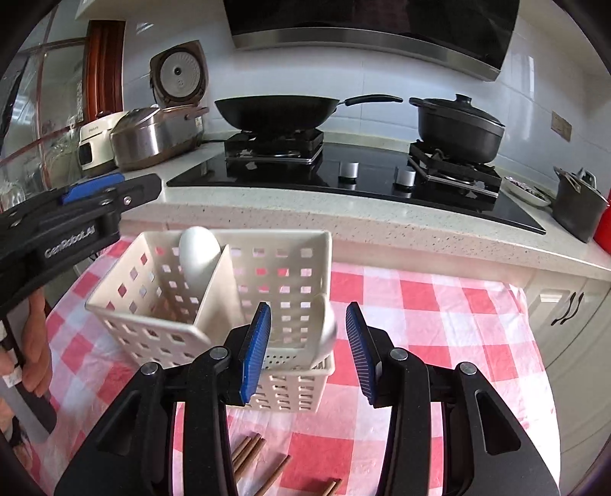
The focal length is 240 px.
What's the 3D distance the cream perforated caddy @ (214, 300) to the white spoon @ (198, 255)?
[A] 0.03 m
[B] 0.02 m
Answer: A
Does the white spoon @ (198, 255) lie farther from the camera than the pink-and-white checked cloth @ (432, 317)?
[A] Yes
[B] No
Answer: B
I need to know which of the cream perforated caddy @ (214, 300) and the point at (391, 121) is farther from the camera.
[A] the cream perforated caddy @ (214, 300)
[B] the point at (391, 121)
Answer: B
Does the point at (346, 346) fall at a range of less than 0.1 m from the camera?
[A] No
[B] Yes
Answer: A
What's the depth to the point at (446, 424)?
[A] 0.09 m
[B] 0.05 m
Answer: B
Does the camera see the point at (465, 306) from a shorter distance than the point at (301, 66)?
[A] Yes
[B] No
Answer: A
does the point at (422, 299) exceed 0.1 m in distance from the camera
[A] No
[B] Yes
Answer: B
